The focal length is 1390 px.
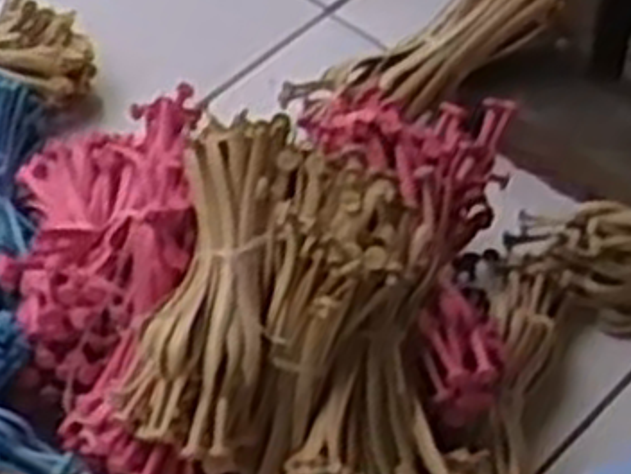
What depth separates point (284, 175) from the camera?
0.798 metres

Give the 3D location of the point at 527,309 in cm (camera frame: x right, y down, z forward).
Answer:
(13.7, 4.7, 90.3)

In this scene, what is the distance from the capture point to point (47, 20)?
1062 mm

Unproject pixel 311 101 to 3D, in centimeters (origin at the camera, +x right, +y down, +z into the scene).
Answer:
(-0.3, -9.9, 101.7)

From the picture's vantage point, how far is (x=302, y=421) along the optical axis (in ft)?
2.573

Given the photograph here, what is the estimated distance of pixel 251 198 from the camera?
0.799m

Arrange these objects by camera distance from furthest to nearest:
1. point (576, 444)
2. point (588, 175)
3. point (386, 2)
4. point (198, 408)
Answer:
point (386, 2)
point (588, 175)
point (576, 444)
point (198, 408)

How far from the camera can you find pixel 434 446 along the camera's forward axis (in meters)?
0.797

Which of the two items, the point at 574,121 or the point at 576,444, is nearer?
the point at 576,444

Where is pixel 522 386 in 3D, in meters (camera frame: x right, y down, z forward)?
(0.128, 0.093, 0.870)

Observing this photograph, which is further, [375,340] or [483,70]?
[483,70]

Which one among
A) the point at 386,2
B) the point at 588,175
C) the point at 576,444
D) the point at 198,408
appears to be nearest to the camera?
the point at 198,408

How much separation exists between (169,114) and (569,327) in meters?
0.302

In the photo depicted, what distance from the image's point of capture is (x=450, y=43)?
3.317 ft

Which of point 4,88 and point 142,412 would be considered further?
point 4,88

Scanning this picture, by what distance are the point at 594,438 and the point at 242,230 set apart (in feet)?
0.857

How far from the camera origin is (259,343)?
2.548ft

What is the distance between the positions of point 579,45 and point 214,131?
0.327 meters

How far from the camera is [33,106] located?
103.2 cm

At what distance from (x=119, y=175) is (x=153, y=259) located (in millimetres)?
140

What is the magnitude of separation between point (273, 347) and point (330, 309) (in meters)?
0.054

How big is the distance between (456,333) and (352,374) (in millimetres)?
80

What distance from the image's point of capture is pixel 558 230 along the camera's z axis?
0.932 m
